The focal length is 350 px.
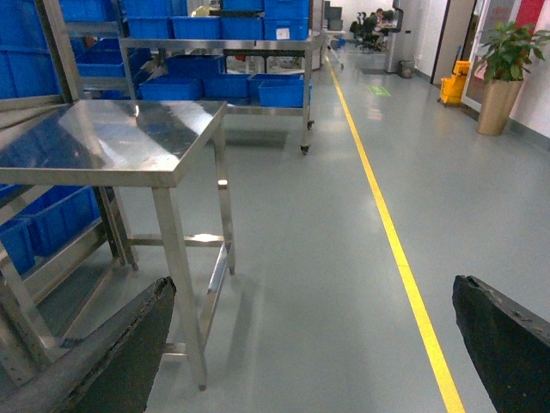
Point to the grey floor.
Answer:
[344,259]

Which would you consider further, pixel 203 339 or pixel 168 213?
pixel 203 339

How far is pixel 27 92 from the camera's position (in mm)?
1143

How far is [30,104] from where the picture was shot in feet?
3.592

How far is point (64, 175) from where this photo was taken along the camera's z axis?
726 mm

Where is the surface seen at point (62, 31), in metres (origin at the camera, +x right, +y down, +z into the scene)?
(-0.731, -0.607, 1.157)

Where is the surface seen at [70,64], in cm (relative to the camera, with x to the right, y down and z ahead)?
(-73.4, -52.0, 120.8)

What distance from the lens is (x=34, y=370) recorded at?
108.0 centimetres

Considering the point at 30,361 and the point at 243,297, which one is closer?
the point at 30,361

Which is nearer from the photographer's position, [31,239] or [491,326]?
[491,326]

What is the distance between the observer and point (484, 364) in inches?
3.47

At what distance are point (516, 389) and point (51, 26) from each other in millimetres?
1472

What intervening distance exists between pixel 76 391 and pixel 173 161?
736 mm

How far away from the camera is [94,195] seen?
1422 mm

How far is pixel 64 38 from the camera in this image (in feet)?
3.801

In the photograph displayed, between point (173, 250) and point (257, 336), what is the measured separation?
649 mm

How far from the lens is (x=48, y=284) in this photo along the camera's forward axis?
1.237 metres

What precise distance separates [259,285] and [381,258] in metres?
0.644
